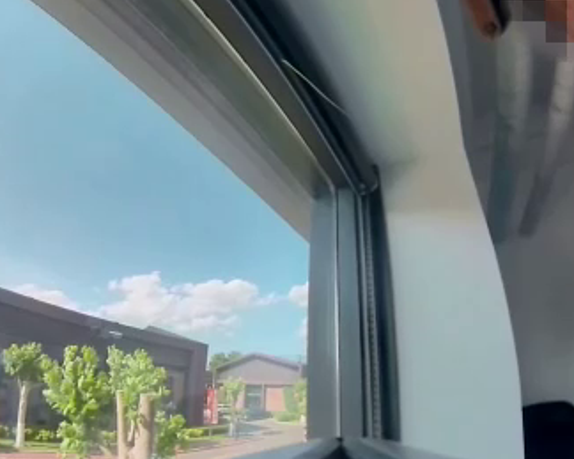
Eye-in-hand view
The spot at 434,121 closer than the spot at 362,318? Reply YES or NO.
NO.
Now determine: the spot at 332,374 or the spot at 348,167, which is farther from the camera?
The spot at 348,167.
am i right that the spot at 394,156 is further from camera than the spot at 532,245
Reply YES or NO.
NO.
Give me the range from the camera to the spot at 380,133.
0.692 meters.
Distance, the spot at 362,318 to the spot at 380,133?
0.479 meters.
